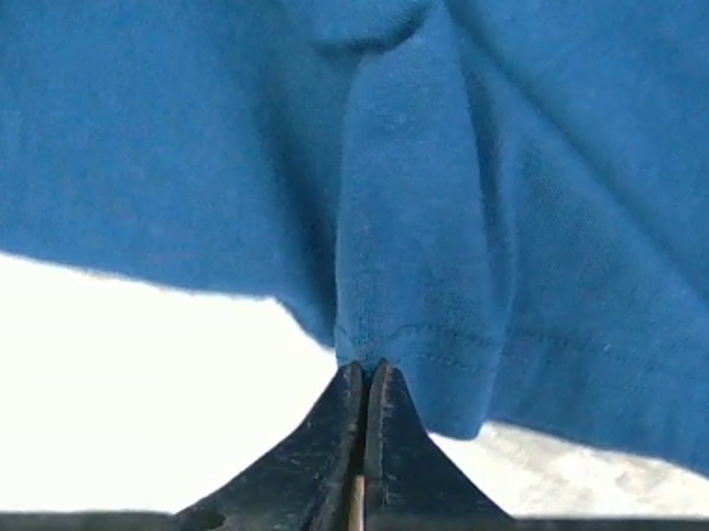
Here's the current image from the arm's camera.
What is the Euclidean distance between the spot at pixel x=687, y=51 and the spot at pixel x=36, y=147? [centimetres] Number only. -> 14.4
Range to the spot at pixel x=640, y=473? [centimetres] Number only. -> 22.3
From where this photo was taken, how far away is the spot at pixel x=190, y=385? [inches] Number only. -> 7.7
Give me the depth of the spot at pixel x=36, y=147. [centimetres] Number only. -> 16.0
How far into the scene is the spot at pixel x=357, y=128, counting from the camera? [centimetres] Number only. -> 15.6
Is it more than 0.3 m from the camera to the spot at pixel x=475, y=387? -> no
